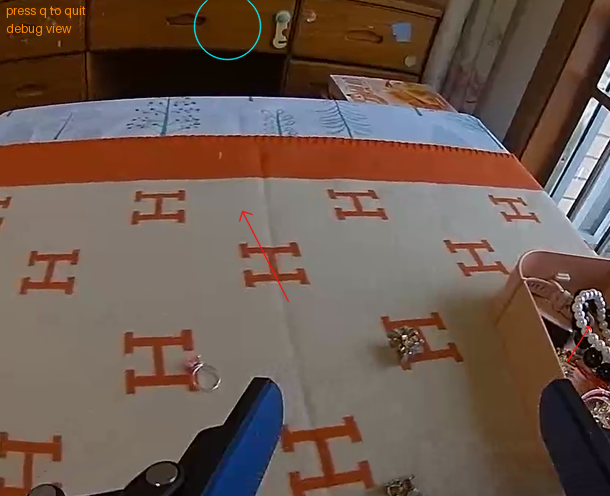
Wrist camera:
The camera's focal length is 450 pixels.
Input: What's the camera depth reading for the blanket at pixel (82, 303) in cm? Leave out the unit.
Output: 28.2
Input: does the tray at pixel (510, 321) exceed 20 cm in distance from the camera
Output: Yes.
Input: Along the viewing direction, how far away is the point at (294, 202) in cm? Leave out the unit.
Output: 38.8
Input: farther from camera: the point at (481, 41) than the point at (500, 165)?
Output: Yes.
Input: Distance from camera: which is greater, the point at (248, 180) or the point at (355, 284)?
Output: point at (248, 180)
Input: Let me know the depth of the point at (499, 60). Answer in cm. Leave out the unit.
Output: 96.1
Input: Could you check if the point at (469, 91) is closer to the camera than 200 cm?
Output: Yes.
